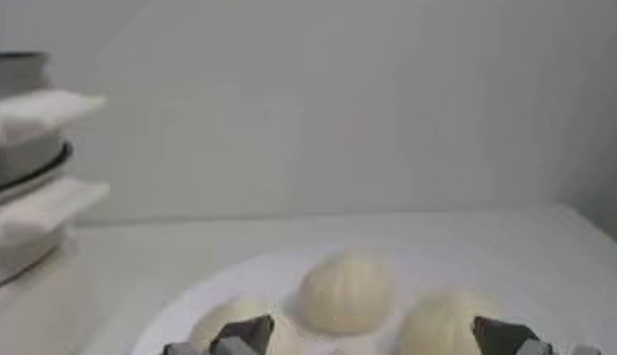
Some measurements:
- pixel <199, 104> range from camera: 62.1 centimetres.
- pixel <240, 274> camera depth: 55.1 centimetres.
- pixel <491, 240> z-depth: 59.8 centimetres.
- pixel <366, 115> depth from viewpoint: 63.1 centimetres.
